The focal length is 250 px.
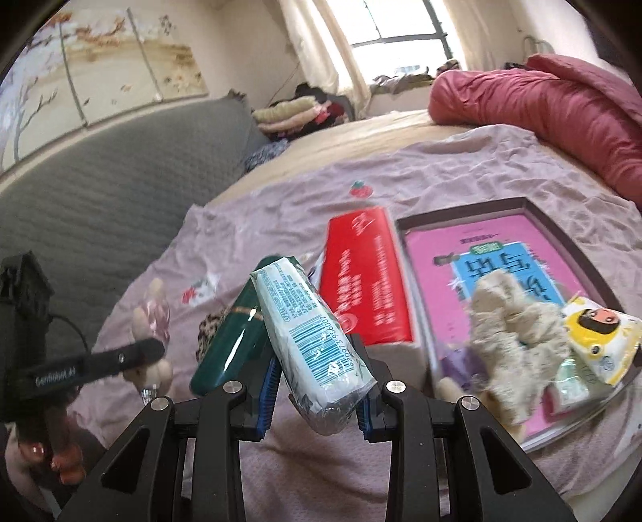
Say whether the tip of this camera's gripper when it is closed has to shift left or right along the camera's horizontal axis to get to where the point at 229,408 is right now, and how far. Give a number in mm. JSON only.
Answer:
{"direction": "left", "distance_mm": 29}

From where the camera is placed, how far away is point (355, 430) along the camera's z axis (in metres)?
0.17

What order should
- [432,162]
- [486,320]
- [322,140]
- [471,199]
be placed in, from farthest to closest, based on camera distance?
1. [322,140]
2. [432,162]
3. [471,199]
4. [486,320]

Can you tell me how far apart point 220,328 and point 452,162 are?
0.59 metres

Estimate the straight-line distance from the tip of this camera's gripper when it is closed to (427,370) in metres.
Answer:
0.09

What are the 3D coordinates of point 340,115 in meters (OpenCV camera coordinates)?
(0.231, -1.593, 2.105)

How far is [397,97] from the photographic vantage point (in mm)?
2183

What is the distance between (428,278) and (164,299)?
272 mm

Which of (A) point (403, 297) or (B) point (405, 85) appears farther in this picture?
(B) point (405, 85)

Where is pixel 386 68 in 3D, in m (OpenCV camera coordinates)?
(0.942, -2.783, 2.386)

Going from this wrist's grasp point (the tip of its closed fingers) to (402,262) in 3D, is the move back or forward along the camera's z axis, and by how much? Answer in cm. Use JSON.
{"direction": "forward", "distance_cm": 6.6}

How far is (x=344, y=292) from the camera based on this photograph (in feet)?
0.61

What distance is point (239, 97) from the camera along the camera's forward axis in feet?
5.06

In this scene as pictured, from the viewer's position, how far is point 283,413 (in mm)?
205

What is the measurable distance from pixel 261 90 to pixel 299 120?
3.760 feet

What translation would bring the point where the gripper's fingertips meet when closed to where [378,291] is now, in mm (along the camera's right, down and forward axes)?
(43, -24, 43)

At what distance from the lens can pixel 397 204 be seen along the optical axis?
410 millimetres

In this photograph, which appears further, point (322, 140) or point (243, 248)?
point (322, 140)

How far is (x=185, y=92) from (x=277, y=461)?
1984 millimetres

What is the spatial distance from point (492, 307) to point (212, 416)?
171mm

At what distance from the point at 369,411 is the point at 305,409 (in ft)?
0.07

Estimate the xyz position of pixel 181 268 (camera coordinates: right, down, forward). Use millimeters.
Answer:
(-336, -16, 550)

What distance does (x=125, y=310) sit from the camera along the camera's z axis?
1.512ft

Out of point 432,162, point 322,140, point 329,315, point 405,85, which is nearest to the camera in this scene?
point 329,315

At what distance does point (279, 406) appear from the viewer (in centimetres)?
21.3

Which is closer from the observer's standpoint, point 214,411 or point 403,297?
point 214,411

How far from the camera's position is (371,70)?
2.43 meters
